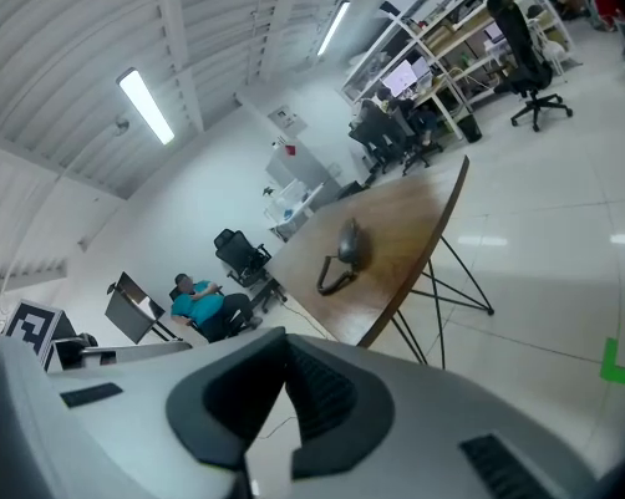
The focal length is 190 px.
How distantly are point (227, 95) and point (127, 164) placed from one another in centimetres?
182.5

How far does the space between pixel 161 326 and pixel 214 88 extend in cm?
333.0

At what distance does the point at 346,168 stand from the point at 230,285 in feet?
8.55

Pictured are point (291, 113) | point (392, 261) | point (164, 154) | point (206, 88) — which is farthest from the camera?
point (291, 113)

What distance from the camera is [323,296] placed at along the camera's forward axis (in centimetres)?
44.5

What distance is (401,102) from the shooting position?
1773 mm

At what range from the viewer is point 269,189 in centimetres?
215.2

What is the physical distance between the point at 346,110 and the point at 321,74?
3.117 ft

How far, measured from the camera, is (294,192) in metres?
1.94

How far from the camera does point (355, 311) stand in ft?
1.11

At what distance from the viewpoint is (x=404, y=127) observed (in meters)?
1.86

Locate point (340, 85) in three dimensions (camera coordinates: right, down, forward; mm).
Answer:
(682, -3263, 3012)

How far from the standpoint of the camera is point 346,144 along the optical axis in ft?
9.88

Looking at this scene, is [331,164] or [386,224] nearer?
[386,224]

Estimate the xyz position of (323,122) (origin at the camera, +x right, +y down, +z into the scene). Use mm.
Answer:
(240, -2162, 2830)

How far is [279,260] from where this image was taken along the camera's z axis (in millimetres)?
956

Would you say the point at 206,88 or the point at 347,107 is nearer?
the point at 206,88

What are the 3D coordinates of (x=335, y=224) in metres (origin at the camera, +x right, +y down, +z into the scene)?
(0.095, -0.101, 0.762)

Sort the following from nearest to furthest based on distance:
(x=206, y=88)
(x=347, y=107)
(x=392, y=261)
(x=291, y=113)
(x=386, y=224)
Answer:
(x=392, y=261) < (x=386, y=224) < (x=206, y=88) < (x=291, y=113) < (x=347, y=107)

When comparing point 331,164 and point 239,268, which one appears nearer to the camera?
point 239,268

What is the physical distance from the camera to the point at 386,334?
100.1 centimetres

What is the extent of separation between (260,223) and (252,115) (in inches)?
71.15

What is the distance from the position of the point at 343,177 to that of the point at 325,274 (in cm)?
281.2
